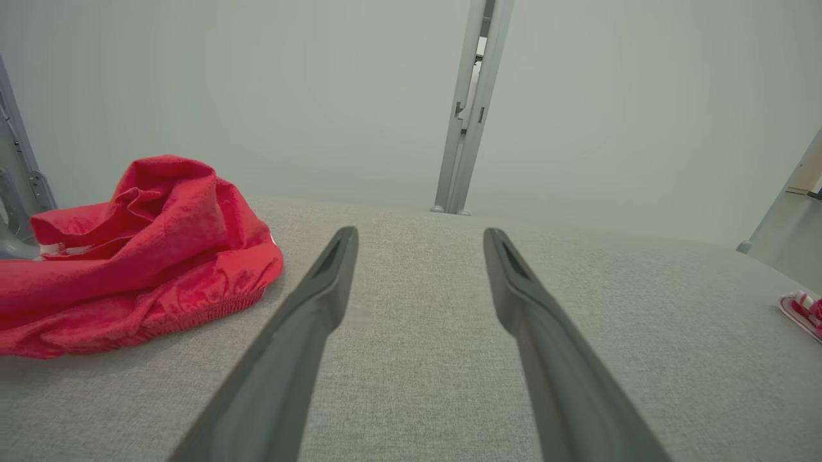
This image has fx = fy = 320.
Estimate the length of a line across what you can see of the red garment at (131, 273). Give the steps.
True size ~ 10.4 cm
Opposite edges: (109, 200), (152, 339)
Size in pixels = sqrt((152 - 109)**2 + (339 - 200)**2) = 145 px
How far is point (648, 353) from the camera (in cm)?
28.1
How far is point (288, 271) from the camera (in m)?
0.317
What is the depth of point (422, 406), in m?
0.216
